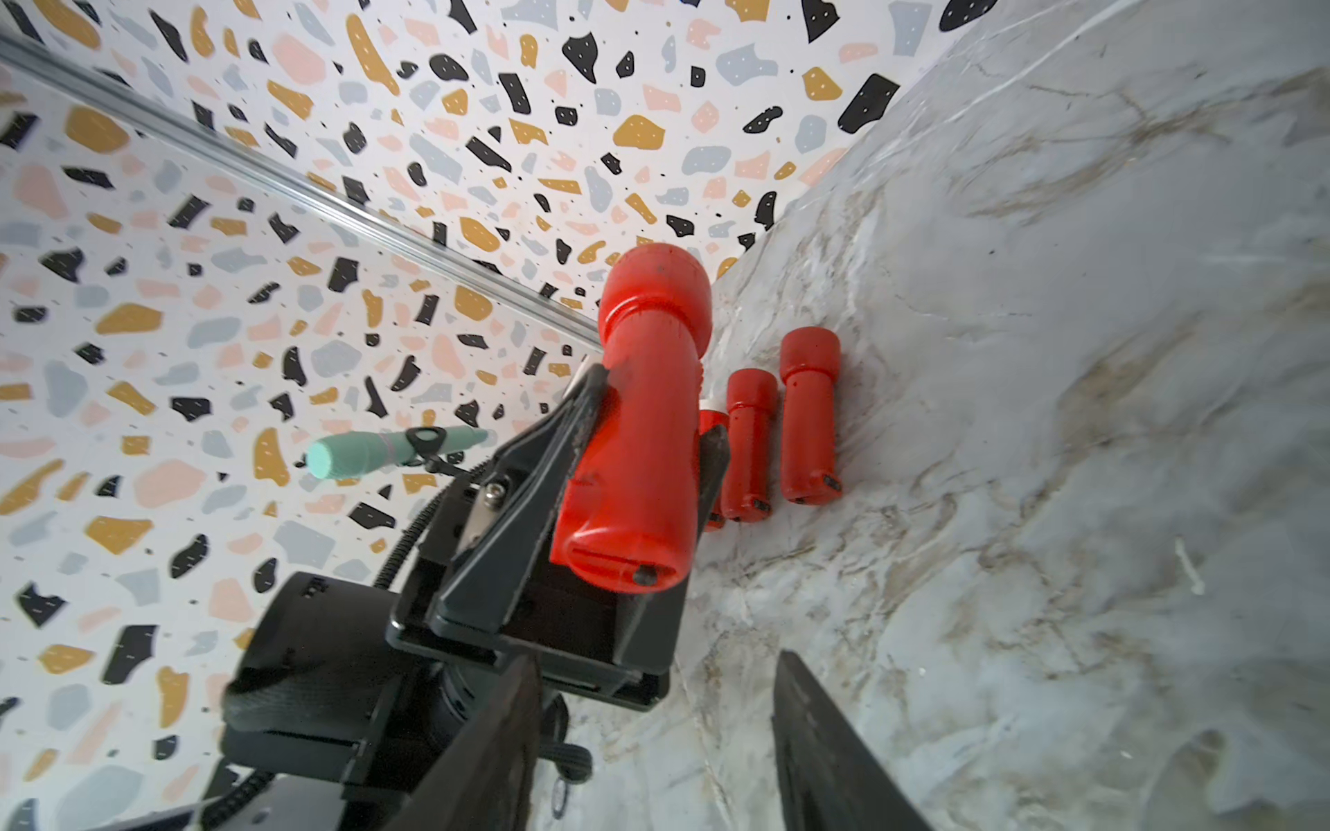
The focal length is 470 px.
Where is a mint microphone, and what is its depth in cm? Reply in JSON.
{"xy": [382, 453], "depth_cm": 49.7}
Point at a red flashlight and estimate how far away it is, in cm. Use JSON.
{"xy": [648, 337], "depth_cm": 15.4}
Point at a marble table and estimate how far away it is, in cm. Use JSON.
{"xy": [1042, 360], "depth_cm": 23.1}
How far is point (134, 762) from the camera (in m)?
0.498
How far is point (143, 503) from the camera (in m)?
0.559
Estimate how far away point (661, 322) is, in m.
0.161
